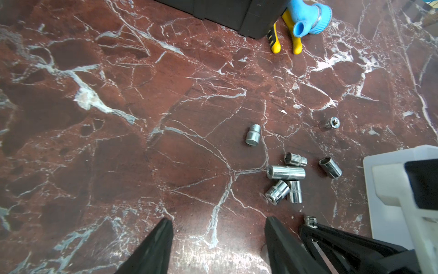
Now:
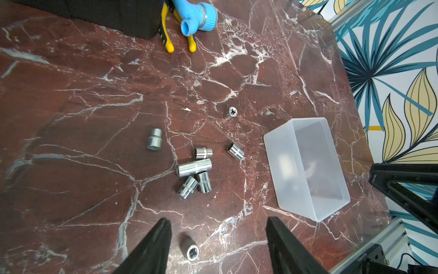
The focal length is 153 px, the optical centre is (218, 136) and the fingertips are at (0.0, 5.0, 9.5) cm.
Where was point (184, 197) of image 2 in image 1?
[275, 200]
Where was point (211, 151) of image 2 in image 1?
[305, 160]
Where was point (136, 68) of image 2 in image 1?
[244, 65]
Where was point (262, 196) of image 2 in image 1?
[353, 229]
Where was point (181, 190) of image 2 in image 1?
[272, 192]
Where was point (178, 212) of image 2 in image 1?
[263, 214]
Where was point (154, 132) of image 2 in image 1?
[254, 127]
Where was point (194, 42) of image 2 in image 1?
[301, 44]
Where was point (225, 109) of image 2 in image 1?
[322, 118]
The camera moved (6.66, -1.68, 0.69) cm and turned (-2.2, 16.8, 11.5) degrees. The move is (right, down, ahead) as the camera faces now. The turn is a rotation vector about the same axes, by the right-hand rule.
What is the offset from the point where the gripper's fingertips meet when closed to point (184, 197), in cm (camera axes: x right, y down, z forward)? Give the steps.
Same point in image 1: (275, 200)
Lens distortion: small
With the camera's turn undone = (275, 200) rotated by (2.2, -16.8, -11.5) degrees = (237, 182)
Disparity in x = 237 - 184 = 53 px
Pixels from centre = 237 - 218 = 19 px
Depth = (focal length * move right - pixels from centre * move ahead) / disparity = (153 * 6.66 - 19 * 0.69) / 53 = (1018.98 - 13.11) / 53 = 1005.87 / 53 = 19.0 cm
Right of the camera ~ -4.2 cm
Down from the camera ~ 7.1 cm
Offset = (right, down, depth) - fingertips = (-4.2, 7.1, 19.0) - (0.0, 5.0, 9.5) = (-4.2, 2.1, 9.5) cm
Would closing now pinch that exact spot? no
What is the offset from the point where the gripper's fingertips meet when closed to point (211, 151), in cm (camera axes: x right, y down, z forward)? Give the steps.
Same point in image 1: (305, 160)
Lens distortion: small
With the camera's turn undone = (305, 160) rotated by (2.2, -16.8, -11.5) degrees = (255, 140)
Disparity in x = 255 - 211 = 44 px
Pixels from centre = 255 - 218 = 37 px
Depth = (focal length * move right - pixels from centre * move ahead) / disparity = (153 * 6.66 - 37 * 0.69) / 44 = (1018.98 - 25.53) / 44 = 993.45 / 44 = 22.6 cm
Right of the camera = (x - centre x) * depth / focal length = (211 - 218) * 22.6 / 153 = -1.0 cm
Down from the camera = (y - centre y) * depth / focal length = (151 - 136) * 22.6 / 153 = 2.2 cm
Offset = (right, down, depth) - fingertips = (-1.0, 2.2, 22.6) - (0.0, 5.0, 9.5) = (-1.0, -2.8, 13.1) cm
Would closing now pinch that exact spot? no
